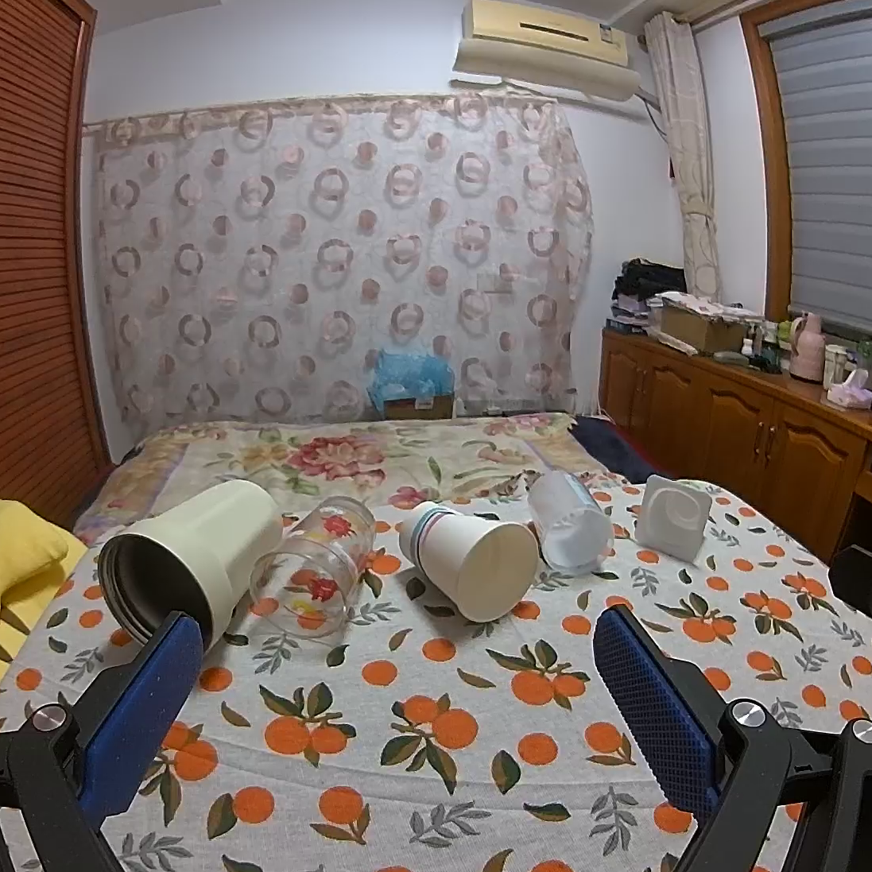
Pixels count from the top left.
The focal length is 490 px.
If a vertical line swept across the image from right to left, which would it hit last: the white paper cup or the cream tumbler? the cream tumbler
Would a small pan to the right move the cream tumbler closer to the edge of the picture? yes
